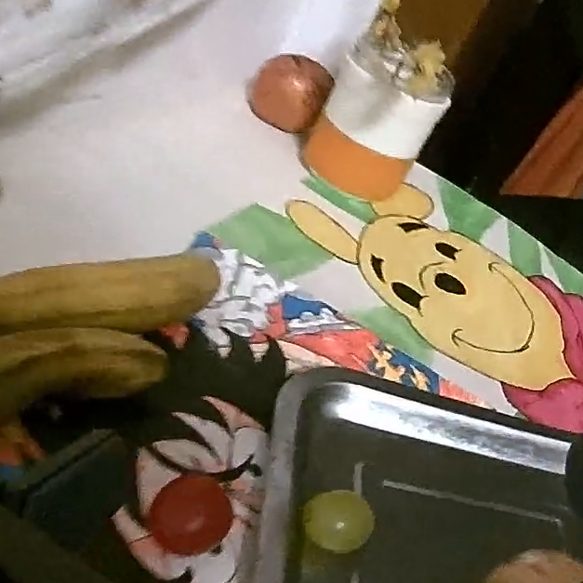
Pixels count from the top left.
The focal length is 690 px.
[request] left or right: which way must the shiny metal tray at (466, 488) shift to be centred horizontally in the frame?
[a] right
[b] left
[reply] b
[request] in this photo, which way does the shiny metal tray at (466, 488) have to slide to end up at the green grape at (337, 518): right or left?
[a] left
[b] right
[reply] a
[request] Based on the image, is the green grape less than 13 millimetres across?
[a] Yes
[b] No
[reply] b
